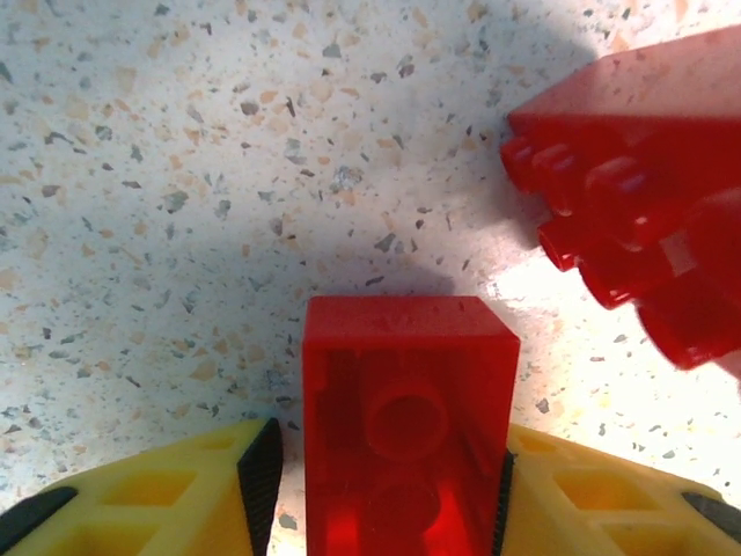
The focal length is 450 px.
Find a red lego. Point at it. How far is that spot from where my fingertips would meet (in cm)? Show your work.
Where the fingertips would meet: at (376, 443), depth ~ 9.3 cm
Red lego: at (410, 375), depth ~ 6.7 cm
Ahead = object depth - fingertip depth = 6.7 - 9.3 = -2.6 cm
Right of the fingertips ~ 0.5 cm
Down from the fingertips ~ -2.0 cm
Total distance = sqrt(ahead**2 + right**2 + down**2) = sqrt((-2.6)**2 + 0.5**2 + (-2.0)**2) = 3.3 cm
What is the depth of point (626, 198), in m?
0.046
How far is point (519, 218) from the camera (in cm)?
8.4
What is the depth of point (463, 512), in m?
0.074
